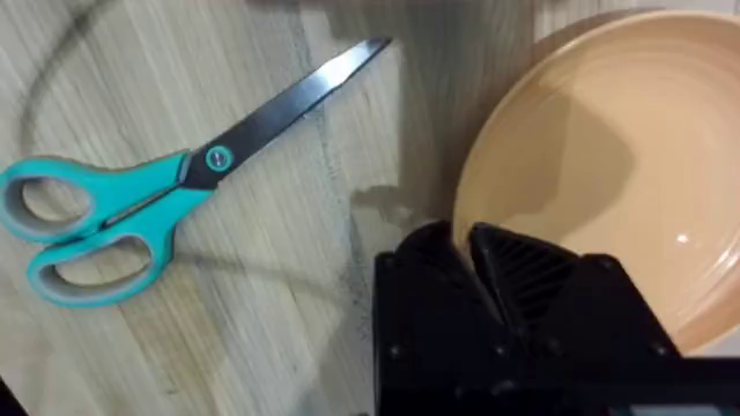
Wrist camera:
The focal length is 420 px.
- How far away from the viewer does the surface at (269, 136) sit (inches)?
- 7.6in
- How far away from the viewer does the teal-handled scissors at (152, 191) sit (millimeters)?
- 199mm
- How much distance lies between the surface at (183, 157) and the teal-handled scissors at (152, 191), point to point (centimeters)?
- 2.2cm
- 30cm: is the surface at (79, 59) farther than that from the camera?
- no
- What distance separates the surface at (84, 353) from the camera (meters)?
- 0.242m
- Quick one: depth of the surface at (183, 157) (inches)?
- 7.8in
